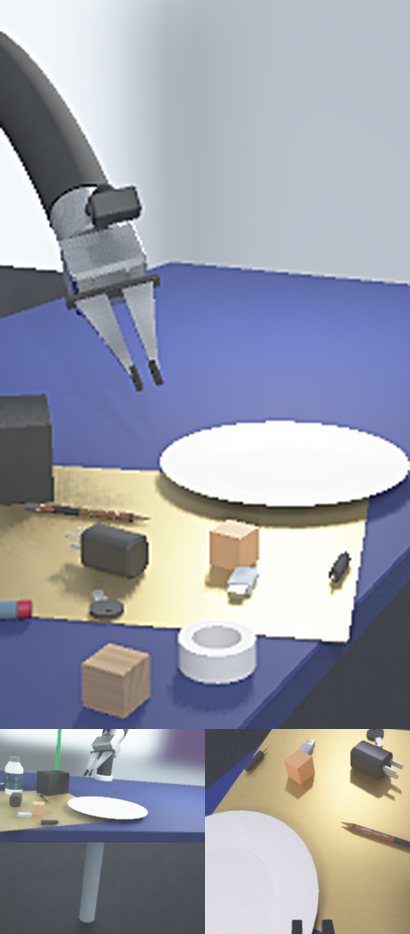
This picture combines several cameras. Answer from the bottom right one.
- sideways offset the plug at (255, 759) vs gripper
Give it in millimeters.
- 69 mm to the left or so.
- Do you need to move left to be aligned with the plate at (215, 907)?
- yes
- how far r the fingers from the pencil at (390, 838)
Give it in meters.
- Estimated at 0.145 m.
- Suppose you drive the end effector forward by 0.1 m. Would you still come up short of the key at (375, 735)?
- yes
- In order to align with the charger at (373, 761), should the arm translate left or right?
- Right, judging by the image.
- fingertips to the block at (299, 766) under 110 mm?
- no
